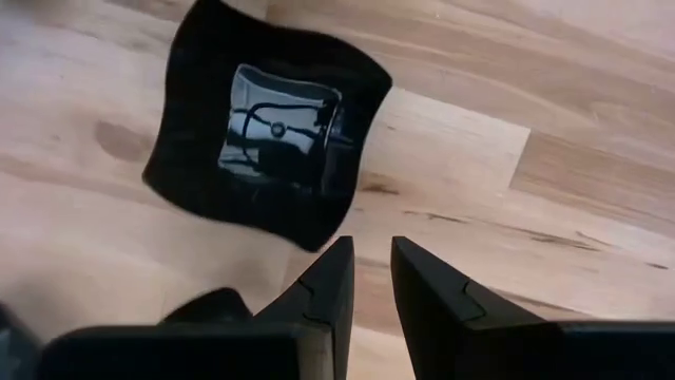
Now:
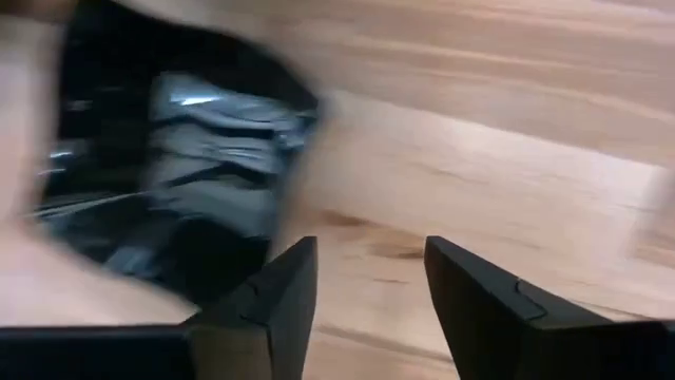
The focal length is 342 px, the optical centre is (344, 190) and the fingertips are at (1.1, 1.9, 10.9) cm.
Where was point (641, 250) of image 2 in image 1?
[516, 183]
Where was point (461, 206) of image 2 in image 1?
[405, 152]
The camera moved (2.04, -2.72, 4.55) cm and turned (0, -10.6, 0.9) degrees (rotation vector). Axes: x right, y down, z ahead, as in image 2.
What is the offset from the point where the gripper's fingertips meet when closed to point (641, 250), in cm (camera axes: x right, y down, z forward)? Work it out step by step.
Same point in image 1: (516, 183)
Lens distortion: small
Corrected for the turn = (516, 183) rotated by (0, 10.6, -0.9) degrees = (604, 179)
Shift in y = 179 - 250 = -71 px
Pixels from centre = 179 - 190 = -11 px
Depth = (focal length · move down - pixels from centre · move ahead) / shift = (342 · (-2.72) - (-11) · 4.55) / (-71) = (-930.24 - (-50.05)) / (-71) = -880.19 / (-71) = 12.4 cm
Right of the camera = (x - centre x) · depth / focal length = (641 - 344) · 12.4 / 342 = 10.8 cm
Down from the camera = (y - centre y) · depth / focal length = (250 - 190) · 12.4 / 342 = 2.2 cm
Offset = (right, down, depth) - fingertips = (10.8, 2.2, 12.4) - (1.1, 1.9, 10.9) = (9.7, 0.3, 1.5) cm
If I closed now, would that point be between the fingertips? no
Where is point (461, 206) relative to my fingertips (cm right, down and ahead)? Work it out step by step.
Same point in image 1: (405, 152)
Lens distortion: small
Corrected for the turn = (405, 152) rotated by (0, 10.6, -0.9) degrees = (473, 148)
Shift in y = 148 - 206 = -58 px
Pixels from centre = 148 - 190 = -42 px
Depth = (focal length · move down - pixels from centre · move ahead) / shift = (342 · (-2.72) - (-42) · 4.55) / (-58) = (-930.24 - (-191.1)) / (-58) = -739.14 / (-58) = 12.7 cm
Right of the camera = (x - centre x) · depth / focal length = (461 - 344) · 12.7 / 342 = 4.3 cm
Down from the camera = (y - centre y) · depth / focal length = (206 - 190) · 12.7 / 342 = 0.6 cm
Offset = (right, down, depth) - fingertips = (4.3, 0.6, 12.7) - (1.1, 1.9, 10.9) = (3.2, -1.3, 1.8) cm
If I closed now, would that point be between the fingertips? no
